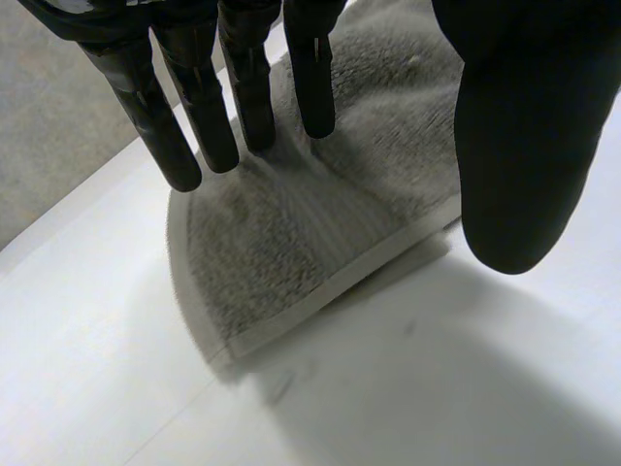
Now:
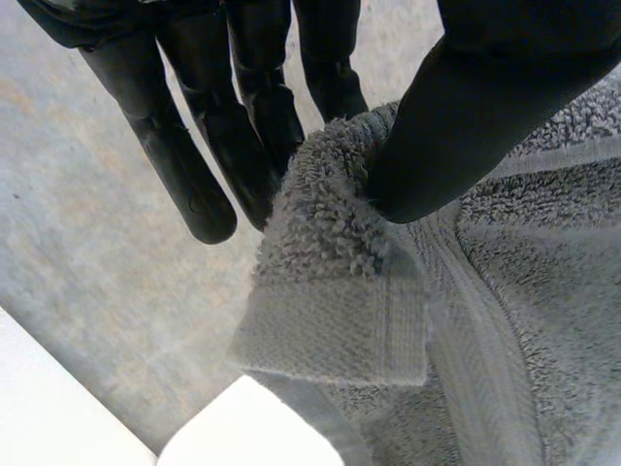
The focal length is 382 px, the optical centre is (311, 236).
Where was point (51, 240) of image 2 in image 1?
out of view
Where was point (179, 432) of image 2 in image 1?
[15, 238]
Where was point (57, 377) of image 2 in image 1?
out of view
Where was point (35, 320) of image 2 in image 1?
out of view
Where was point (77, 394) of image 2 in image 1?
out of view
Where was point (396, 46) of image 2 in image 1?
out of view
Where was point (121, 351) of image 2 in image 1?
out of view
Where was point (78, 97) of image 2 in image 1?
out of view
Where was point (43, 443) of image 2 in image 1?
out of view
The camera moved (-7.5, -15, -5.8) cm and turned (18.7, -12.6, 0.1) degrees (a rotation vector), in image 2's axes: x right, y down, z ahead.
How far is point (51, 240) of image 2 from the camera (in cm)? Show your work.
In image 1: out of view, so can't triangulate
Estimated depth ≈ 60.1 cm
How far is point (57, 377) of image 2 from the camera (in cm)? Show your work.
In image 1: out of view, so can't triangulate
Estimated depth ≈ 58.3 cm
